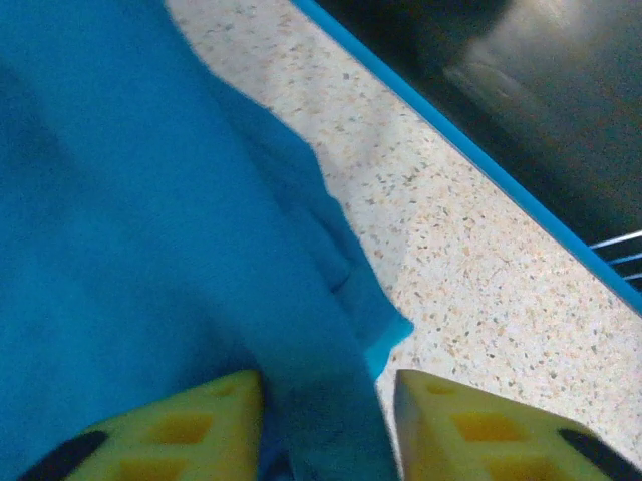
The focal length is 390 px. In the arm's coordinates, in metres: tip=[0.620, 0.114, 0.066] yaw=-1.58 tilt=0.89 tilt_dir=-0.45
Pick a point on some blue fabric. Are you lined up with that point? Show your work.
Blue fabric: pixel (120, 200)
Spot straight below the gripper: (328, 390)
Offset right in the image ≈ -0.050 m
Offset up in the image ≈ 0.045 m
Image right, in the arm's axes = (cos(yaw), sin(yaw)) = (cos(-1.58), sin(-1.58)) = (-0.009, -1.000)
Image up, in the arm's axes = (-sin(yaw), cos(yaw)) = (1.000, -0.009)
Move = offset right × image right + offset up × image up = -0.050 × (-0.009, -1.000) + 0.045 × (1.000, -0.009) = (0.045, 0.050) m
Goal = tip + move = (0.620, 0.114) + (0.045, 0.050) = (0.665, 0.164) m
Distance to move = √(0.045² + 0.050²) = 0.067 m
Lined up (within 0.02 m)? 0.067 ≥ 0.02, so no
